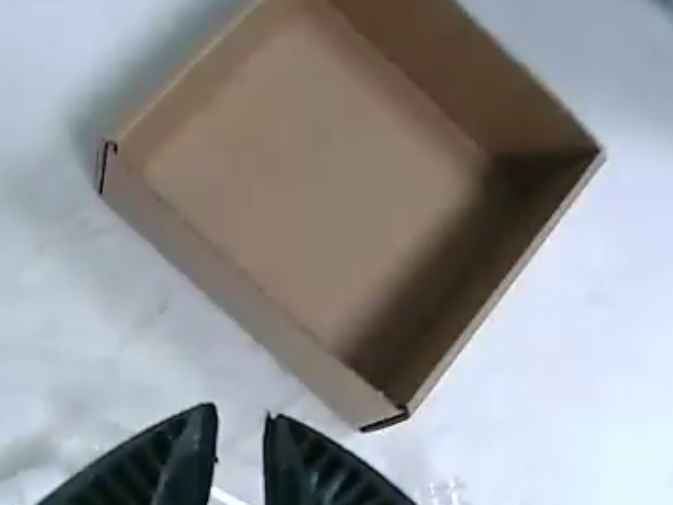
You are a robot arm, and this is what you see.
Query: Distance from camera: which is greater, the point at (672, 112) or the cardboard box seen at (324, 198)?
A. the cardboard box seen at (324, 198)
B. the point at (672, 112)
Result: B
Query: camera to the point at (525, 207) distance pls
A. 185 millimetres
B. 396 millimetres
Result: B
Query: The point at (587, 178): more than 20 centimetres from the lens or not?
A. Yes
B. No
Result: A
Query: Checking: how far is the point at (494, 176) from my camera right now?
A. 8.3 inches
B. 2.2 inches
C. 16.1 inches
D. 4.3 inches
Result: C
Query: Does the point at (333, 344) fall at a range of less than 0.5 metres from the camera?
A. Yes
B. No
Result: A
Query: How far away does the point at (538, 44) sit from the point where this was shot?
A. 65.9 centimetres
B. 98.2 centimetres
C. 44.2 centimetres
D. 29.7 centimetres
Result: C
